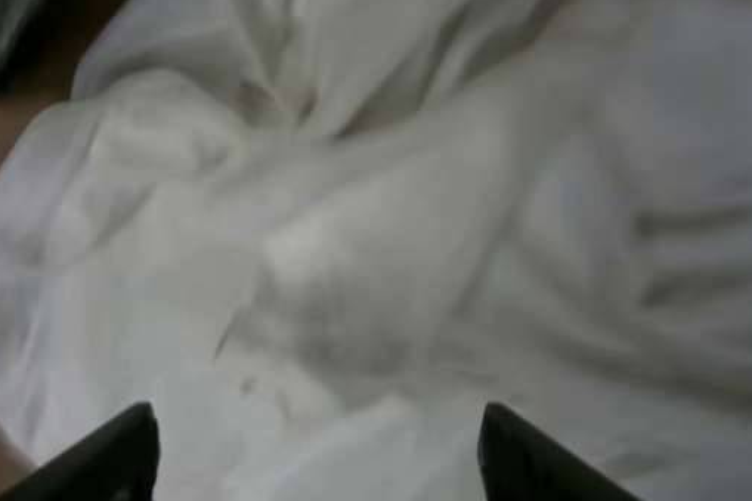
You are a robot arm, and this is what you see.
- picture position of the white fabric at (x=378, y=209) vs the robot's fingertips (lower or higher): higher
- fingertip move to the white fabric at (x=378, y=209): 1 in to the right, 0 in up, 4 in forward
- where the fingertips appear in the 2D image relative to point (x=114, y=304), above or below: below
